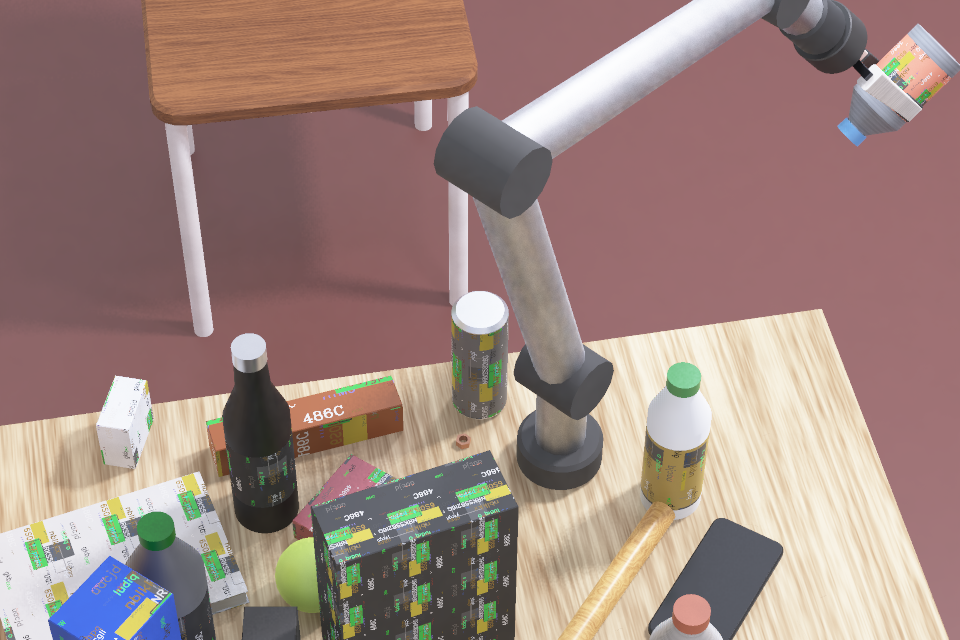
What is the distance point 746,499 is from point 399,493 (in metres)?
0.41

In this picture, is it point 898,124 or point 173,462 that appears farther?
point 898,124

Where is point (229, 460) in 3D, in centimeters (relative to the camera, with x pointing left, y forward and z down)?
(22.4, 199.0, 12.6)

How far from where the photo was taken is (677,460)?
1991mm

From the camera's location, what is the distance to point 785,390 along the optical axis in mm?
2161

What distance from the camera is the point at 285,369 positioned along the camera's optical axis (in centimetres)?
323.0

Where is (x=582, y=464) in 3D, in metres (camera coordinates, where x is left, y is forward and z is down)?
(-0.095, 2.060, 0.134)

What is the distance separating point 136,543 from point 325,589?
242 mm

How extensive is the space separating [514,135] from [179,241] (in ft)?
5.86

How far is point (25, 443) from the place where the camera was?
2.12 metres

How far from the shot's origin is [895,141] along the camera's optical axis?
354.4 centimetres

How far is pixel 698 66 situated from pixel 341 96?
2.963 ft

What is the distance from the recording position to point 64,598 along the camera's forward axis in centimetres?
197.8

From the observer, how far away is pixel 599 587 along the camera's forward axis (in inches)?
78.01

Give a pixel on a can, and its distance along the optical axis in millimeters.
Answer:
[479,354], 2058 millimeters

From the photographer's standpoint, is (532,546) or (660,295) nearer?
(532,546)

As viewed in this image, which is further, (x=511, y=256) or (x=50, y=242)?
(x=50, y=242)

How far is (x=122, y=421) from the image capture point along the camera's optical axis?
2.06 meters
